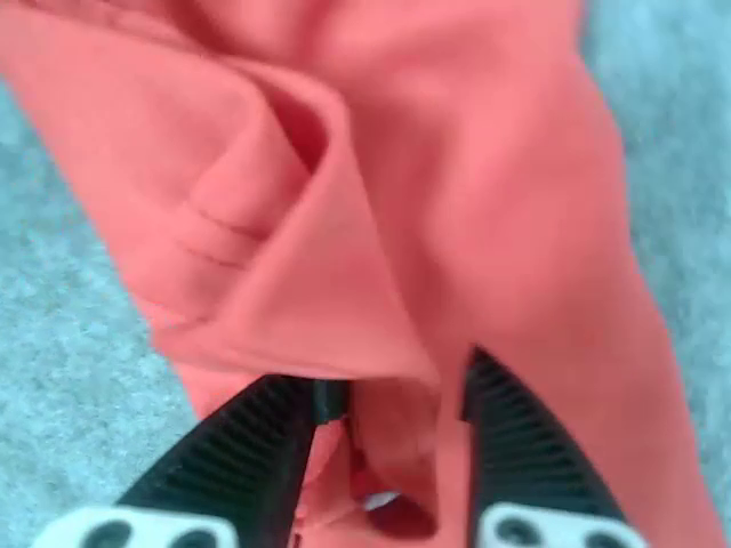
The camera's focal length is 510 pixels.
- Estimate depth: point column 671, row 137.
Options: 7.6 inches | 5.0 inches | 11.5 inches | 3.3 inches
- 5.0 inches
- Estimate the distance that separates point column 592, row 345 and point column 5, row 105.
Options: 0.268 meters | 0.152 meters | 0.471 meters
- 0.152 meters
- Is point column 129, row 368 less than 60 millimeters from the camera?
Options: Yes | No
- No
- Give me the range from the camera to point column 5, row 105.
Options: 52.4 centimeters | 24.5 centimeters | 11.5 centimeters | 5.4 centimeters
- 11.5 centimeters
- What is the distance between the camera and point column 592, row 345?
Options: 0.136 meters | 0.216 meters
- 0.136 meters
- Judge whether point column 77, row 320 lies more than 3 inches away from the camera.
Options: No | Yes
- Yes
